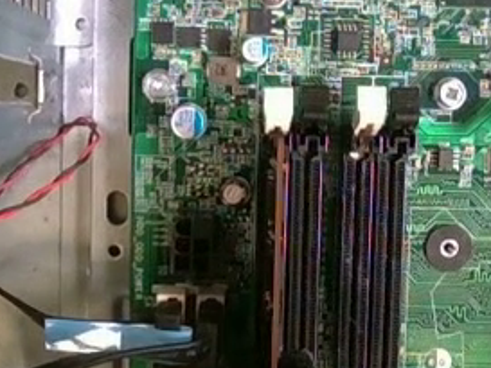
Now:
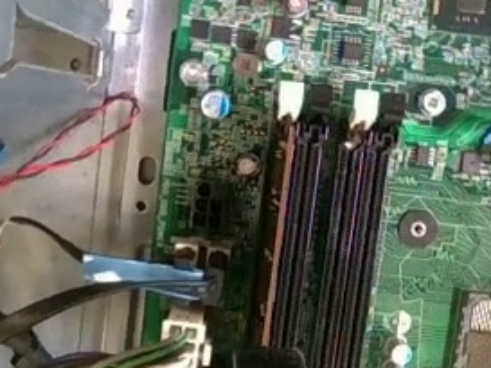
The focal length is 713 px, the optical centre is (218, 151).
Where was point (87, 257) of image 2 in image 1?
[49, 323]
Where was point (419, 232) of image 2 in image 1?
[451, 251]
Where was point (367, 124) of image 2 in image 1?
[375, 128]
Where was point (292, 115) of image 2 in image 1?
[282, 127]
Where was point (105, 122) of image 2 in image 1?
[63, 156]
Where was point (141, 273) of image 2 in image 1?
[117, 339]
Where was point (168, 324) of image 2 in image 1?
out of view
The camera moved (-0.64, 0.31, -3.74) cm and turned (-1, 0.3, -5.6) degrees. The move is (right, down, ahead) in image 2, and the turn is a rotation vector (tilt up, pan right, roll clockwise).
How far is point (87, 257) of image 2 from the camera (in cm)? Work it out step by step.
In image 1: (49, 323)
Lens distortion: small
With the camera's turn undone = (49, 323) rotated by (1, -0.3, 5.6) degrees = (30, 293)
Shift in x = 30 - 87 = -57 px
Pixels from centre = 30 - 218 = -188 px
Depth = (focal length * move right - pixels from centre * move ahead) / shift = (713 * (-0.64) - (-188) * (-3.74)) / (-57) = (-456.32 - 703.12) / (-57) = -1159.44 / (-57) = 20.3 cm
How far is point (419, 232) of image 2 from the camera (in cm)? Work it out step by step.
In image 1: (451, 251)
Lens distortion: small
With the camera's turn undone = (451, 251) rotated by (1, -0.3, 5.6) degrees = (436, 260)
Shift in y = 260 - 232 = 28 px
Pixels from centre = 260 - 151 = 109 px
Depth = (focal length * move down - pixels from centre * move ahead) / shift = (713 * 0.31 - 109 * (-3.74)) / 28 = (221.03 - (-407.66)) / 28 = 628.69 / 28 = 22.5 cm
